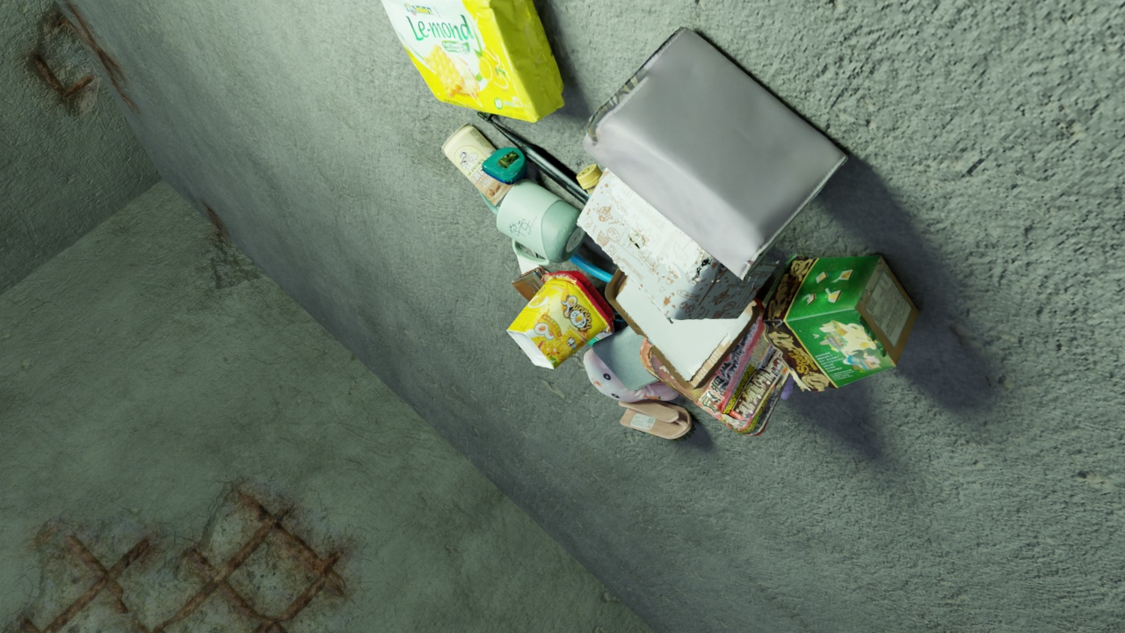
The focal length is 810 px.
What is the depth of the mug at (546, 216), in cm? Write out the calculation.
Opposite edges: (500, 201), (578, 248)
Real span ≈ 12.6 cm
Span in the image = sqrt((578 - 500)^2 + (248 - 201)^2) = 91 px
Depth = focal length * real span / span in the image = 810 * 12.6 / 91 = 112.2 cm
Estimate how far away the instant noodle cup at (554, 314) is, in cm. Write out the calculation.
Opposite edges: (521, 348), (595, 287)
Real span ≈ 14.4 cm
Span in the image = sqrt((595 - 521)^2 + (348 - 287)^2) = 96 px
Depth = focal length * real span / span in the image = 810 * 14.4 / 96 = 121.5 cm
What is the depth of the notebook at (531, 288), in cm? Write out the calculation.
Opposite edges: (522, 258), (619, 326)
Real span ≈ 19.7 cm
Span in the image = sqrt((619 - 522)^2 + (326 - 258)^2) = 118 px
Depth = focal length * real span / span in the image = 810 * 19.7 / 118 = 135.2 cm
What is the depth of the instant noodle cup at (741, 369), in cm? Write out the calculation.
Opposite edges: (640, 356), (763, 309)
Real span ≈ 15.9 cm
Span in the image = sqrt((763 - 640)^2 + (356 - 309)^2) = 132 px
Depth = focal length * real span / span in the image = 810 * 15.9 / 132 = 97.6 cm
